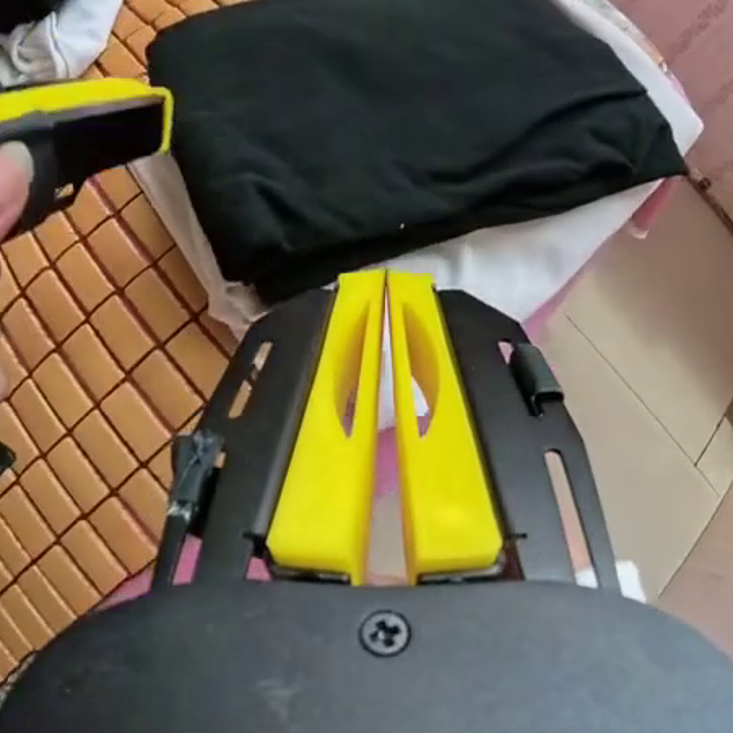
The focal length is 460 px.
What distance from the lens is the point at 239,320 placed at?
0.22m

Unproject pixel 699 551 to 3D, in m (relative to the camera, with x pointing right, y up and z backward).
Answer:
(0.722, -0.450, -0.824)

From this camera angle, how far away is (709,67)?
0.62 m

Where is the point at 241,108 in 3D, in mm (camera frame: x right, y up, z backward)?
(-66, 127, -201)

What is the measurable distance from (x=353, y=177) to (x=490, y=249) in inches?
3.35

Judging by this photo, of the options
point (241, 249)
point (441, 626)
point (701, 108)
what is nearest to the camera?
point (441, 626)

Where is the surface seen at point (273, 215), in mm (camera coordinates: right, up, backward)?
(-41, 64, -188)

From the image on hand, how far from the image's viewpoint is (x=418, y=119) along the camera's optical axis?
0.21 metres

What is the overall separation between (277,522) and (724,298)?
1.22m

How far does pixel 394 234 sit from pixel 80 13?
0.28 metres

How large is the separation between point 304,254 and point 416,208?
0.189 ft

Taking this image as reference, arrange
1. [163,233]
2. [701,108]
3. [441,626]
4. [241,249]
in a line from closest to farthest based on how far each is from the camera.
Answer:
1. [441,626]
2. [241,249]
3. [163,233]
4. [701,108]

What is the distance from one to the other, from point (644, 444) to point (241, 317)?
919 millimetres

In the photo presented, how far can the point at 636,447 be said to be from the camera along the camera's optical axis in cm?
85.1

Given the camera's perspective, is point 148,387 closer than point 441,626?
No

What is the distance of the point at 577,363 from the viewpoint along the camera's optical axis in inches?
33.36

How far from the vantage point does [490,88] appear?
220mm

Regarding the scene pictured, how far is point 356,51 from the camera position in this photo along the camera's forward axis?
0.22m

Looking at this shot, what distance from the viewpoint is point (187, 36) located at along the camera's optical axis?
205mm

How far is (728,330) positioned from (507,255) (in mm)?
1029

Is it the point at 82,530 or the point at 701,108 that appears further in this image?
the point at 701,108

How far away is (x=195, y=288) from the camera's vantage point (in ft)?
0.77

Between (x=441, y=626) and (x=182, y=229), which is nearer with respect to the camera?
(x=441, y=626)
